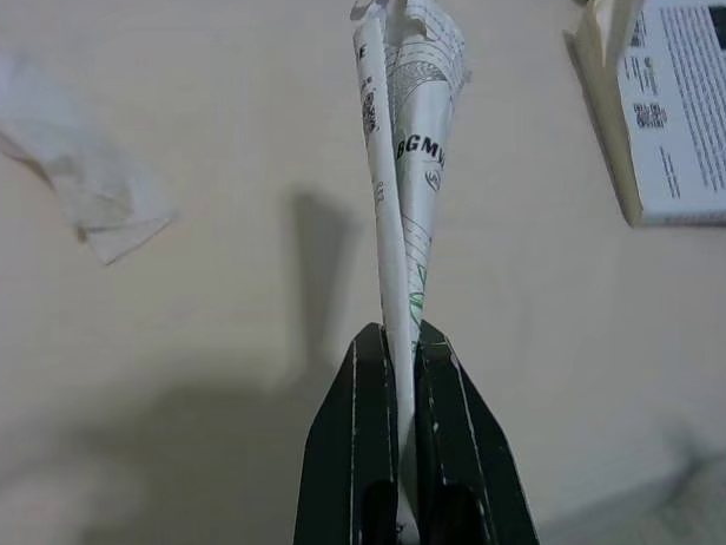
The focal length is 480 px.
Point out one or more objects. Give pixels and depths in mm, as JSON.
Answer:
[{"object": "crumpled tissue", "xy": [85, 186], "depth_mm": 174}, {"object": "thin printed wrapper", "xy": [409, 145], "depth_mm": 98}]

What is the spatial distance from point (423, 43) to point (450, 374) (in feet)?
0.235

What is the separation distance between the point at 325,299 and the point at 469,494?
4.48 inches

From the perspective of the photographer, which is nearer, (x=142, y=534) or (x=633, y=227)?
(x=142, y=534)

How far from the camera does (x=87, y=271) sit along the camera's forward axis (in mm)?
161

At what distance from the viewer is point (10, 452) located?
0.439ft

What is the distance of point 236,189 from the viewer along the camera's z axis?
18.8 cm

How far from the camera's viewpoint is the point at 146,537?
131mm

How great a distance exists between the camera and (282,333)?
164 millimetres

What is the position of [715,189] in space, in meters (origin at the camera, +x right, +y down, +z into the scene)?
(0.163, -0.038, 0.220)

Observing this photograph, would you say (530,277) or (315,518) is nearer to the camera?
(315,518)

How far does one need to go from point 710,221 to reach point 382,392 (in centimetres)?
22.1

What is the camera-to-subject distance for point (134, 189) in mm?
178

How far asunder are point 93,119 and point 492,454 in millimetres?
191

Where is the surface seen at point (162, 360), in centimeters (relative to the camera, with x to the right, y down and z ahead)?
(-6.4, 2.8, 15.2)

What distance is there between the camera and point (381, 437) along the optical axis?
69 mm

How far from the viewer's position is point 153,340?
15.4 cm

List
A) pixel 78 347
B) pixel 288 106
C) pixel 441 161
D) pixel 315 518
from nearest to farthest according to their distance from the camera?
pixel 315 518 → pixel 441 161 → pixel 78 347 → pixel 288 106
